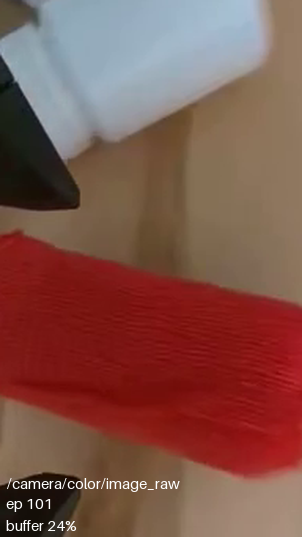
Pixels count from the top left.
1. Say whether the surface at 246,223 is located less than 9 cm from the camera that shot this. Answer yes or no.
No.
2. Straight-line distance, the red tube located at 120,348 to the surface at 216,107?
Around 8.9 cm.
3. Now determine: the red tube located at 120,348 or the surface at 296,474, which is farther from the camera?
The surface at 296,474.
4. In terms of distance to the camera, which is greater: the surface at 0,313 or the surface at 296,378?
The surface at 0,313.
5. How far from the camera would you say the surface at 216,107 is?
Around 16.4 cm.
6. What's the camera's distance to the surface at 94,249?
Around 16.1 cm.
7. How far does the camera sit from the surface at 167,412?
Around 11.0 cm.
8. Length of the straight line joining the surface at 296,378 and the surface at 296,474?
Around 4.7 cm.
